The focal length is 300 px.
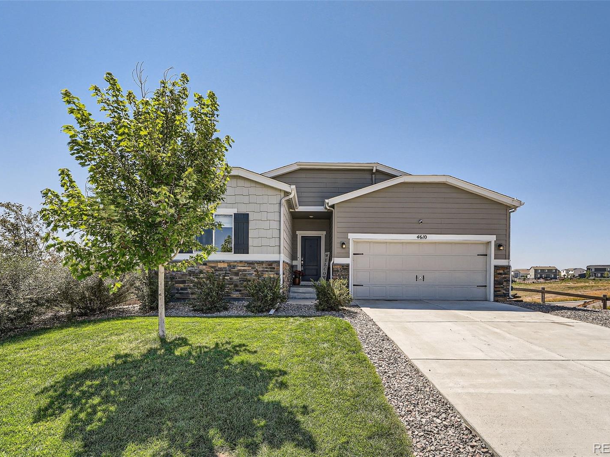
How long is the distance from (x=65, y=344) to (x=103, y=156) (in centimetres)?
310

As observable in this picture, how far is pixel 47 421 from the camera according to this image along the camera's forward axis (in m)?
2.95

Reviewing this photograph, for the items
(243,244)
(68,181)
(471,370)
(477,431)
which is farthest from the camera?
(243,244)

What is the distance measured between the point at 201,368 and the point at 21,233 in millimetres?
11642

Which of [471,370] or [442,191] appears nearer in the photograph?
[471,370]

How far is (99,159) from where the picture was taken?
15.7 feet

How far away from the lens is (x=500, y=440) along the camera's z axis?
7.88 feet

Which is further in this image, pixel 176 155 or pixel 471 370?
pixel 176 155

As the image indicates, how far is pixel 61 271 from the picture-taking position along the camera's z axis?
7.01 metres

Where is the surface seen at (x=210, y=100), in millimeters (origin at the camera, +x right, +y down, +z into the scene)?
(-1586, -2179, 5240)

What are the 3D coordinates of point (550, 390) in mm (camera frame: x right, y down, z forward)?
(2776, 1832, 3304)

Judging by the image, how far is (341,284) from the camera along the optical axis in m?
8.03

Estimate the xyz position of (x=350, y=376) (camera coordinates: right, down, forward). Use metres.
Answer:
(0.57, 1.81, 3.69)

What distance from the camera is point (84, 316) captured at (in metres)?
7.43

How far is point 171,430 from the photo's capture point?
8.80 feet

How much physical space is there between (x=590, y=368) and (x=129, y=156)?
7.46 m

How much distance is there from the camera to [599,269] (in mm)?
68872

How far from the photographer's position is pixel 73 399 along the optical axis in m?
3.31

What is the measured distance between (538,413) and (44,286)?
28.0 ft

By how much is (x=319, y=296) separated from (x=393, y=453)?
5.46 metres

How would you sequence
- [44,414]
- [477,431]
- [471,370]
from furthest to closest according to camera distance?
[471,370] → [44,414] → [477,431]

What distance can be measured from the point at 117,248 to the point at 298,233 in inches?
367

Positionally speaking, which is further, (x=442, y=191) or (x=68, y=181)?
(x=442, y=191)
